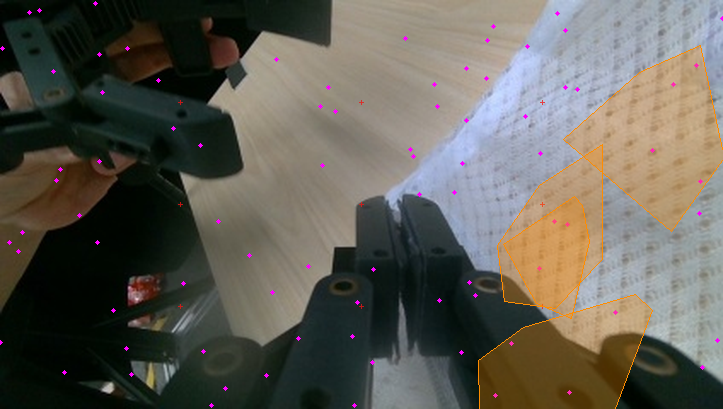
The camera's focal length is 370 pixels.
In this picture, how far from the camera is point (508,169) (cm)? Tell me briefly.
Around 15.5 cm.

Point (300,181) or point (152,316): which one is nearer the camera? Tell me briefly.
Going with point (300,181).

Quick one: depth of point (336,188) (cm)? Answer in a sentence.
That's 22.0 cm.

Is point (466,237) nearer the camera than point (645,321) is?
no

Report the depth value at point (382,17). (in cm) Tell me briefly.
26.2 cm from the camera.

